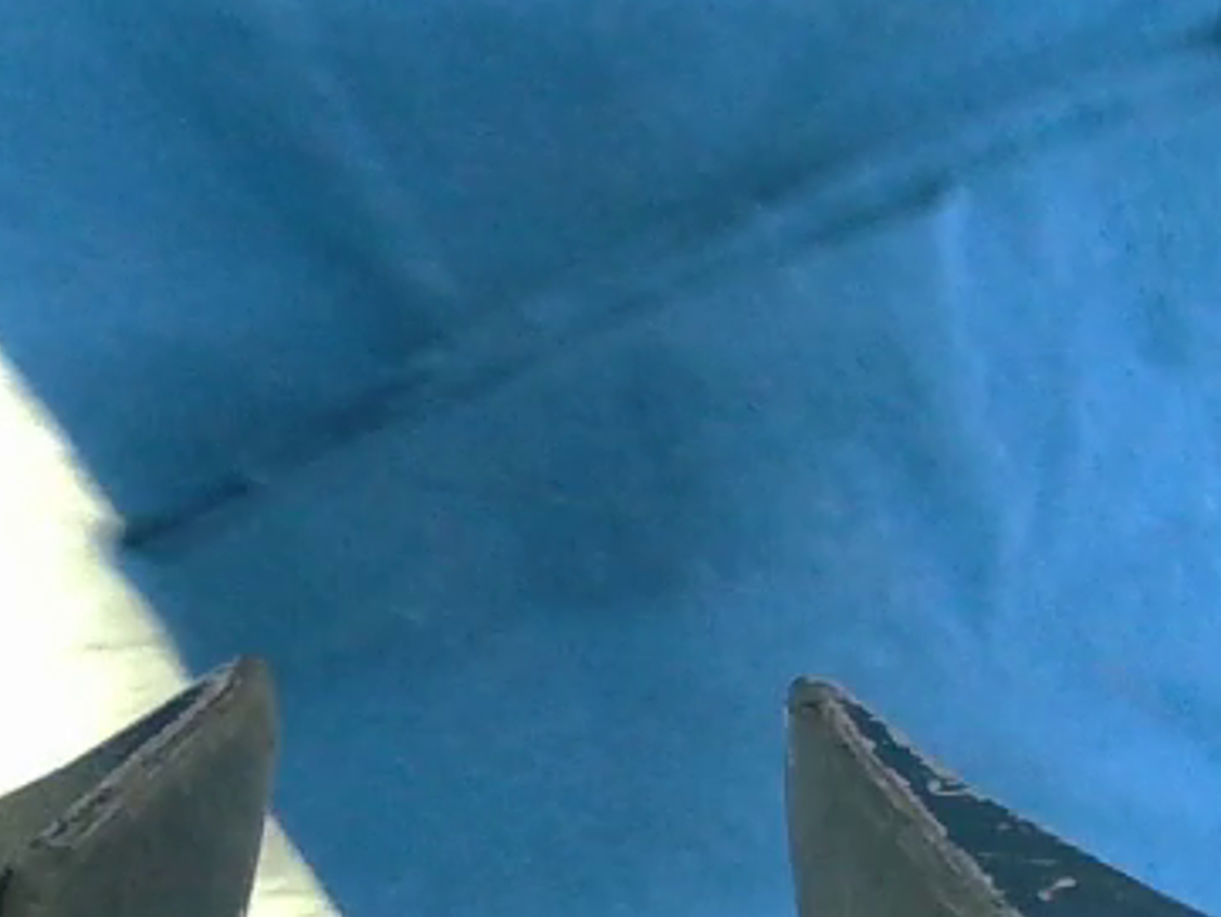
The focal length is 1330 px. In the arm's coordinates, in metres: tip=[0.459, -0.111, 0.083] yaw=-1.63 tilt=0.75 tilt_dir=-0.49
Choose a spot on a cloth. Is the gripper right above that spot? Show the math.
Cloth: at (627, 231)
Spot straight below the gripper: (417, 595)
Offset right in the picture: about 0.033 m
Offset up in the picture: about 0.053 m
Picture right, in the arm's axes = (cos(yaw), sin(yaw)) = (cos(-1.63), sin(-1.63)) = (-0.059, -0.998)
Picture up, in the arm's axes = (-sin(yaw), cos(yaw)) = (0.998, -0.059)
Move = offset right * picture right + offset up * picture up = 0.033 * (-0.059, -0.998) + 0.053 * (0.998, -0.059) = (0.051, -0.036) m
New position = tip + move = (0.459, -0.111) + (0.051, -0.036) = (0.510, -0.147) m
Length of the move = sqrt(0.051^2 + (-0.036)^2) = 0.062 m
Lined up (within 0.02 m)? 0.062 >= 0.02, so no
